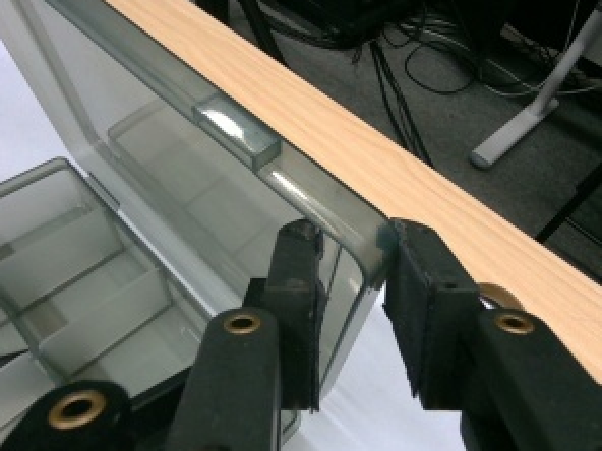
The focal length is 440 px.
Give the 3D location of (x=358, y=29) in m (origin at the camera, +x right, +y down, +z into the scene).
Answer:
(0.204, -0.688, 1.545)

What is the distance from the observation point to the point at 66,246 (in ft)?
0.771

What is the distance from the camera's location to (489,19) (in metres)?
1.414

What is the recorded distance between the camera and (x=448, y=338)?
2.94 inches

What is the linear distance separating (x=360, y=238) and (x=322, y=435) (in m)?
0.165

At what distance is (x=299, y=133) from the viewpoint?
1.261 ft

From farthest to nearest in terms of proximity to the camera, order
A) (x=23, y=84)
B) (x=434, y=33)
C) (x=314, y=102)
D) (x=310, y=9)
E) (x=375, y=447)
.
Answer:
(x=434, y=33) > (x=310, y=9) > (x=314, y=102) > (x=23, y=84) > (x=375, y=447)

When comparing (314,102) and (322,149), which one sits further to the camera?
(314,102)

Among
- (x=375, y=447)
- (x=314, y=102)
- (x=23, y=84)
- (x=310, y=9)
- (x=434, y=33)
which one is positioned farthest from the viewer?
(x=434, y=33)

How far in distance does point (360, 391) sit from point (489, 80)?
1.660m

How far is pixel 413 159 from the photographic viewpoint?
0.382m

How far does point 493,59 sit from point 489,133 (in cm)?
45.0

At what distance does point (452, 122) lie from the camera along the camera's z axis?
144.8cm

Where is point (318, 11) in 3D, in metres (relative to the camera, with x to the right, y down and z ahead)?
(0.062, -0.764, 1.574)

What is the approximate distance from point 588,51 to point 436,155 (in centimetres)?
54.5

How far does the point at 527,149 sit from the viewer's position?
141.7 centimetres

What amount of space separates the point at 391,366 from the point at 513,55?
1.861m

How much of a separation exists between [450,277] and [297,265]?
0.027 meters

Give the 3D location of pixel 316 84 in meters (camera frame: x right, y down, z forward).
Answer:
(0.052, -0.474, 1.484)

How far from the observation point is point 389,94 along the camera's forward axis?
1.497 m

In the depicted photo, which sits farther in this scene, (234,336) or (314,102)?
(314,102)

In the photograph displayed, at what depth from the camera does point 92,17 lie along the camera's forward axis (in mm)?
123
